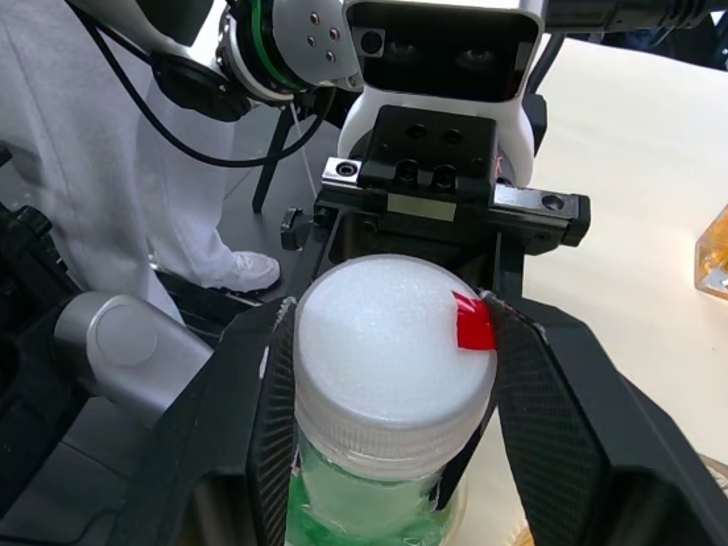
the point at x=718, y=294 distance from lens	36.9 centimeters.
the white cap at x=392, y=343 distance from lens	9.6 centimeters.
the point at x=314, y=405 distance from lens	9.5 centimeters.
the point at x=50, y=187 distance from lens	66.5 centimeters.
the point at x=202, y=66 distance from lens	30.6 centimeters.
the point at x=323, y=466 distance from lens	11.4 centimeters.
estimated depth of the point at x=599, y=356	7.1 centimeters.
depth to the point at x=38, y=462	40.6 centimeters.
